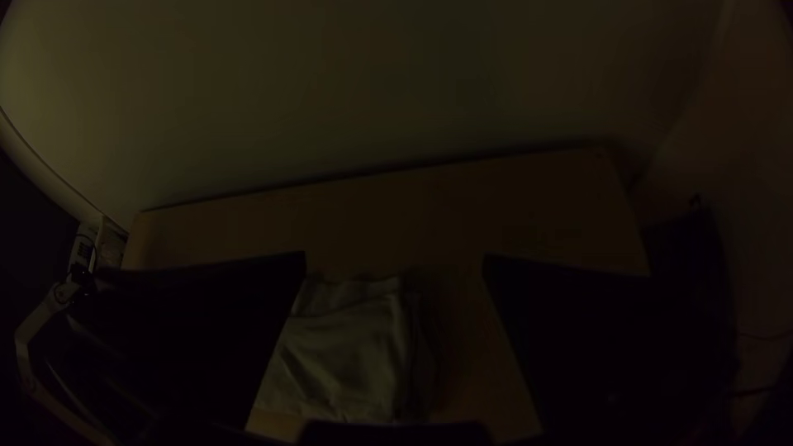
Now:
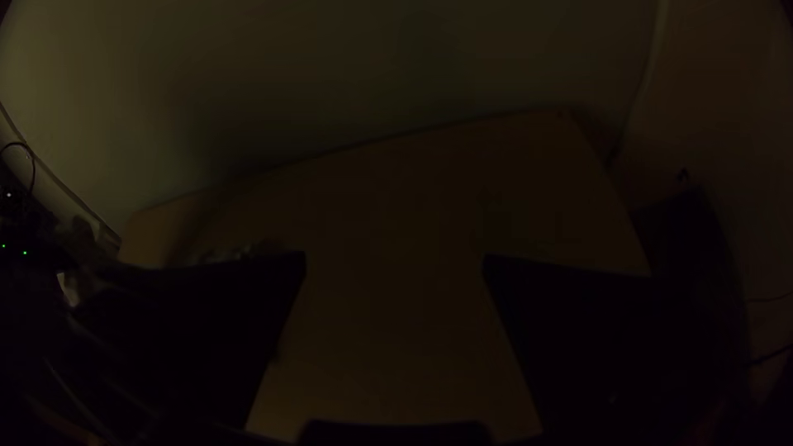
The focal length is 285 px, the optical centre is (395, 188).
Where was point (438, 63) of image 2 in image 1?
[485, 91]
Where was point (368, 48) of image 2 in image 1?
[411, 70]
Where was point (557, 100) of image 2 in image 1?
[597, 133]
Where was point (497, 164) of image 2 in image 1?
[536, 210]
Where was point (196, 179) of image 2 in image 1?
[205, 186]
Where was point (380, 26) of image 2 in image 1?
[427, 47]
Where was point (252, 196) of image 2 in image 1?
[268, 215]
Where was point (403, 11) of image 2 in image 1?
[456, 33]
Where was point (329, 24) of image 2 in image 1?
[366, 39]
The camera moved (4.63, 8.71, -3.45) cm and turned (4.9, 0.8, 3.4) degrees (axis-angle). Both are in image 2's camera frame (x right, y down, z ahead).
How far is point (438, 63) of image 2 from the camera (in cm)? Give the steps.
Same point in image 1: (485, 91)
Lens distortion: too large to triangulate
Depth ≈ 41.3 cm
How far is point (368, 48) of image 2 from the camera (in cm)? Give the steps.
Same point in image 1: (411, 70)
Lens distortion: too large to triangulate
Depth ≈ 38.4 cm
